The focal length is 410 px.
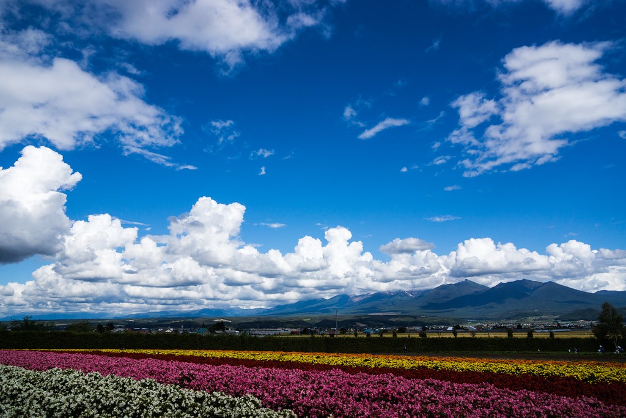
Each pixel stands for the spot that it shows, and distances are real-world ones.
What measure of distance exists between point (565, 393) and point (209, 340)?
138 ft

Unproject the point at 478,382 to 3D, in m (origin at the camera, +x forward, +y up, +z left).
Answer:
(13.65, -5.77, -5.54)

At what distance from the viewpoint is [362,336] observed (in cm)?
5294

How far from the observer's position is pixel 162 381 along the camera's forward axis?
1525cm

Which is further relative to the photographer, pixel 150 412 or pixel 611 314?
pixel 611 314

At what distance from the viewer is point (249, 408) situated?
10945 mm

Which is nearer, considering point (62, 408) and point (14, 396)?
point (62, 408)

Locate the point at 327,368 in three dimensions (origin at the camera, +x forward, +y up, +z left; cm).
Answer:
(1795, -698, -66)

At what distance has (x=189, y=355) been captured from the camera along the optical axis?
2795cm

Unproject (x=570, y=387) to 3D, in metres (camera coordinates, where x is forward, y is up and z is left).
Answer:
(12.54, -5.45, -7.90)

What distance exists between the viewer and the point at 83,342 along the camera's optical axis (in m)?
46.0

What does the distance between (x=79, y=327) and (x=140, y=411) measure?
71.3 meters

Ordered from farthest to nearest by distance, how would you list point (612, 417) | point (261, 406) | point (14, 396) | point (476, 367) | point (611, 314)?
point (611, 314)
point (476, 367)
point (14, 396)
point (261, 406)
point (612, 417)

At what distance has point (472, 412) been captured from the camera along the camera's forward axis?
33.9ft

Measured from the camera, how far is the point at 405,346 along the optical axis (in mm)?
49531

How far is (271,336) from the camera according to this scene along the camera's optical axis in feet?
161

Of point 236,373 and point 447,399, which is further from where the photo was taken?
point 236,373

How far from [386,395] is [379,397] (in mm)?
232

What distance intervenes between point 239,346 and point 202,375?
3455 cm

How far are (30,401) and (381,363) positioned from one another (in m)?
17.2

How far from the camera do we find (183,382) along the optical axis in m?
15.0

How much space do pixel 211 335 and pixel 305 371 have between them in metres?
35.4

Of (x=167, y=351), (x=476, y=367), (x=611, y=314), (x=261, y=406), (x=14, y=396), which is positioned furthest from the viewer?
(x=611, y=314)
